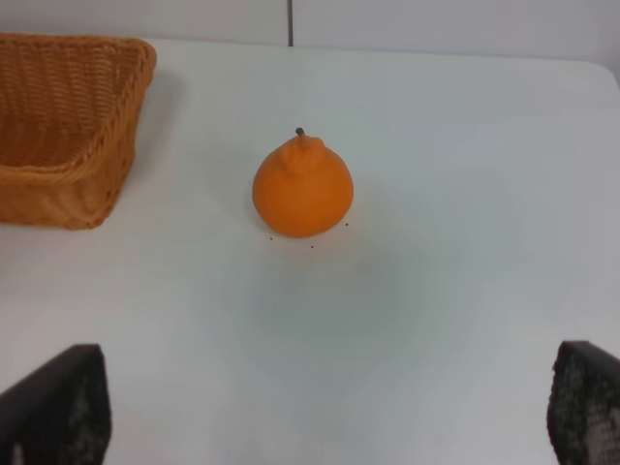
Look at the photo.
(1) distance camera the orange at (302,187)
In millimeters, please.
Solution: 454
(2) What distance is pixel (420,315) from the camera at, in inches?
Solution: 17.3
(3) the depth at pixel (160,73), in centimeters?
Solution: 67.7
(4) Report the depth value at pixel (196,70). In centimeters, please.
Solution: 67.4
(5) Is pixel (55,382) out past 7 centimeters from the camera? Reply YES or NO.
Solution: YES
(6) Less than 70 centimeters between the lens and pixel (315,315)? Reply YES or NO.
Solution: YES
